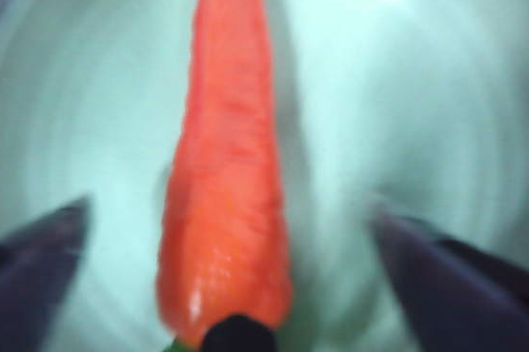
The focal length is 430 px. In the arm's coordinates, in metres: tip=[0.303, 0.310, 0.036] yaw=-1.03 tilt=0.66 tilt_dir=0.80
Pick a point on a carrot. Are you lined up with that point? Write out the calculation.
Carrot: at (224, 171)
Where the gripper would land if lowered vertically: (231, 205)
Offset right in the image ≈ 0.000 m
Offset up in the image ≈ 0.008 m
Image right, in the arm's axes = (cos(yaw), sin(yaw)) = (cos(-1.03), sin(-1.03)) = (0.515, -0.857)
Image up, in the arm's axes = (-sin(yaw), cos(yaw)) = (0.857, 0.515)
Move = offset right × image right + offset up × image up = 0.000 × (0.515, -0.857) + 0.008 × (0.857, 0.515) = (0.007, 0.004) m
Target = tip + move = (0.303, 0.310) + (0.007, 0.004) = (0.310, 0.314) m
Distance to move = √(0.007² + 0.004²) = 0.008 m
Lined up (within 0.02 m)? 0.008 < 0.02, so yes
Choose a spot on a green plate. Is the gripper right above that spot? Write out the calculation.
Green plate: at (396, 86)
Where the gripper would land if lowered vertically: (231, 205)
Offset right in the image ≈ 0.055 m
Offset up in the image ≈ 0.041 m
Image right, in the arm's axes = (cos(yaw), sin(yaw)) = (cos(-1.03), sin(-1.03)) = (0.515, -0.857)
Image up, in the arm's axes = (-sin(yaw), cos(yaw)) = (0.857, 0.515)
Move = offset right × image right + offset up × image up = 0.055 × (0.515, -0.857) + 0.041 × (0.857, 0.515) = (0.063, -0.026) m
Target = tip + move = (0.303, 0.310) + (0.063, -0.026) = (0.366, 0.284) m
Distance to move = √(0.063² + (-0.026)²) = 0.068 m
Lined up (within 0.02 m)? 0.068 ≥ 0.02, so no
